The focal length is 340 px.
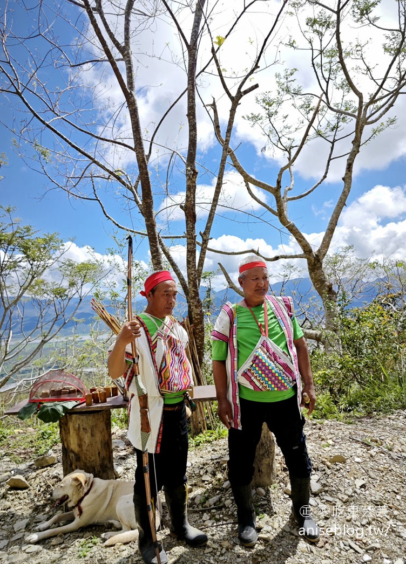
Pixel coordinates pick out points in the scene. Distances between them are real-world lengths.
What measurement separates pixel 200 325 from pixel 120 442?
1.87m

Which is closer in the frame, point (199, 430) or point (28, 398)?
point (28, 398)

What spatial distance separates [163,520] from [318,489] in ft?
4.18

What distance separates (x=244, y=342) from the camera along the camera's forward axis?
2.29 meters

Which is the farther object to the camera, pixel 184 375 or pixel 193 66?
pixel 193 66

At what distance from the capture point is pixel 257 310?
240cm

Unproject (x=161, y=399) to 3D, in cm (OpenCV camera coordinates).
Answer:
(-26, 73, 211)

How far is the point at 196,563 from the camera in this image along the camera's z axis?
2.12 m

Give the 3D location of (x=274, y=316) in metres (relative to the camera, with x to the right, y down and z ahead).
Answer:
(0.50, 0.24, 2.39)

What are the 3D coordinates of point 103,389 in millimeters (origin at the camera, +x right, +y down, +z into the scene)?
(-989, 1066, 3380)

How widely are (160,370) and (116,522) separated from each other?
4.96 feet

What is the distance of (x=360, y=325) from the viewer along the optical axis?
4.97 metres

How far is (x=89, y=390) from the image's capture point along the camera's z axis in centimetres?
343

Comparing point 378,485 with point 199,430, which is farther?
point 199,430

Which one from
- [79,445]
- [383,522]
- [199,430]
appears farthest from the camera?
[199,430]

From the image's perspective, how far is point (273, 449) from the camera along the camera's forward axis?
2.91 m

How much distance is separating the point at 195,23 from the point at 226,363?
4.84 m

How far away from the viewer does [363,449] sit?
3.42 meters

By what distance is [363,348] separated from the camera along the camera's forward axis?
4.91m

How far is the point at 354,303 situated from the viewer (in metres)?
6.97

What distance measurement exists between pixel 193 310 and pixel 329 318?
171 inches

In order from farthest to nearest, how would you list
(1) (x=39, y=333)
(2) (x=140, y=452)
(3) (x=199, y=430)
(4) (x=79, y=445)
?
(1) (x=39, y=333) → (3) (x=199, y=430) → (4) (x=79, y=445) → (2) (x=140, y=452)

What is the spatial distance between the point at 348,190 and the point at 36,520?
10.2 meters
